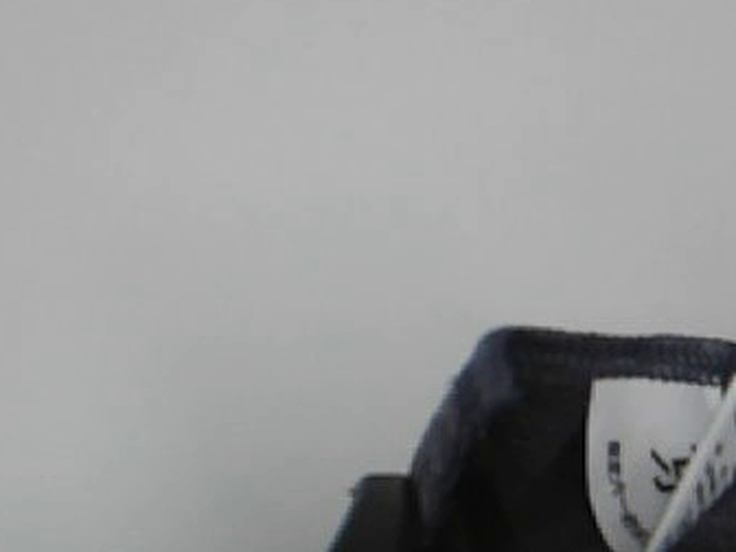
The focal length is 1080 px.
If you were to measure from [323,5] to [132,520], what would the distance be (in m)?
0.190

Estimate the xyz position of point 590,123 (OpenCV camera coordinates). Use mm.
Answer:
(63, -43, 305)

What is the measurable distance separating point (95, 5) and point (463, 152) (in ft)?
0.452

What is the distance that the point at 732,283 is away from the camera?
260 mm

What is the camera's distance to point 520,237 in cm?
27.5

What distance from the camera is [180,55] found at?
33.5cm

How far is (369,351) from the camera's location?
0.253 meters

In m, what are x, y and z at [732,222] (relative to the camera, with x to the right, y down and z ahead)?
(0.094, -0.014, 0.274)

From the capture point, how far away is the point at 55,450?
239mm

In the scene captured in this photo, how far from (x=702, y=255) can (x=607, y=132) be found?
53mm

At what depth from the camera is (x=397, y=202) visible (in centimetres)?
28.7

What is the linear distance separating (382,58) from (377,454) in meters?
0.144

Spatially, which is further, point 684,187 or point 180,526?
point 684,187

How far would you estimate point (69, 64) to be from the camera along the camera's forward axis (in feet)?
1.094

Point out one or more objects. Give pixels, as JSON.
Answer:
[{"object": "white tag", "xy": [664, 467]}]

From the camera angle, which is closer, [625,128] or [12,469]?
[12,469]

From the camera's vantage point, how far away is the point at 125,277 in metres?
0.273
